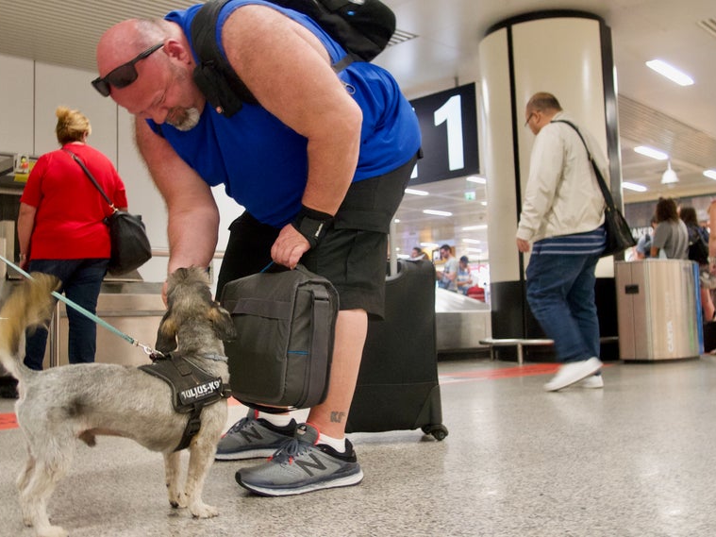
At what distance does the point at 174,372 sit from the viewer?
1.53m

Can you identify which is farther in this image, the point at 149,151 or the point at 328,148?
the point at 149,151

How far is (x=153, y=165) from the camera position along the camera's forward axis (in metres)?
2.12

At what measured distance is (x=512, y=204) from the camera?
7.26 meters

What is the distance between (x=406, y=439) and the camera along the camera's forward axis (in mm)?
2652

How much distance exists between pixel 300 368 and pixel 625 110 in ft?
36.5

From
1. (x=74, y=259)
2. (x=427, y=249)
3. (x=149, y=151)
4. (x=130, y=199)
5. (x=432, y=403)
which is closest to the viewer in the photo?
(x=149, y=151)

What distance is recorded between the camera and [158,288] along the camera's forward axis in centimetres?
621

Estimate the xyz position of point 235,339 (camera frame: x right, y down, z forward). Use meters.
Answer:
(-0.30, 0.17, 1.77)

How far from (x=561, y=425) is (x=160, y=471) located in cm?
155

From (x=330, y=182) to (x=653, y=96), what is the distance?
1041 centimetres

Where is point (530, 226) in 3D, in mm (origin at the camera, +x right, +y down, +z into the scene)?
(1013, -249, 4257)

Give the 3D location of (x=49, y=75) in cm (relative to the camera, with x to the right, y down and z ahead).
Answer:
(-339, -213, 794)

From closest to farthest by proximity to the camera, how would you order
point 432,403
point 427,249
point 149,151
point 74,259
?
point 149,151, point 432,403, point 74,259, point 427,249

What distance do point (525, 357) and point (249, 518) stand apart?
5.97 metres

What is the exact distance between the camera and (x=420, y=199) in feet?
56.9

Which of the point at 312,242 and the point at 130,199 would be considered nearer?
the point at 312,242

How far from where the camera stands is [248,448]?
92.1 inches

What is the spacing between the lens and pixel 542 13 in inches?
286

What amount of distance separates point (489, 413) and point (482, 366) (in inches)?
140

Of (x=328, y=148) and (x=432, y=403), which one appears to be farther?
(x=432, y=403)

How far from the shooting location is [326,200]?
1.81 m

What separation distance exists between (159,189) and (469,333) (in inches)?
258
